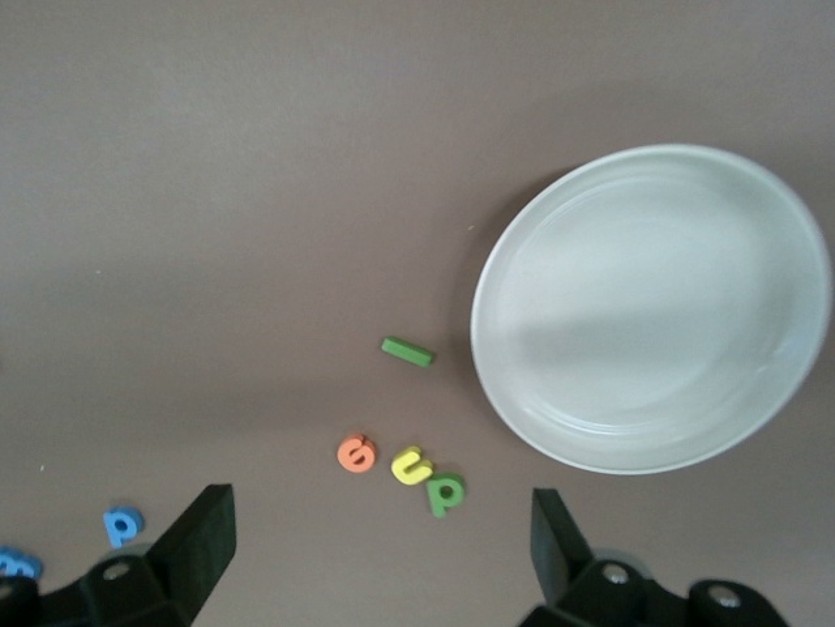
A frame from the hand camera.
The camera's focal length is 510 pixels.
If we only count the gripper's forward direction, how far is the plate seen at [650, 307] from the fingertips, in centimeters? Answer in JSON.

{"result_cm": 14.5}

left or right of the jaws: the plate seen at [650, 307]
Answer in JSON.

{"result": "right"}

